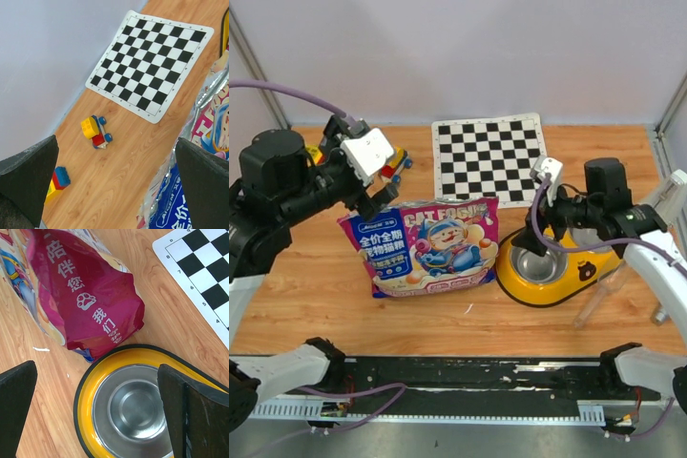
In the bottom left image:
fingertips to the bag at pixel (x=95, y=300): 0.085 meters
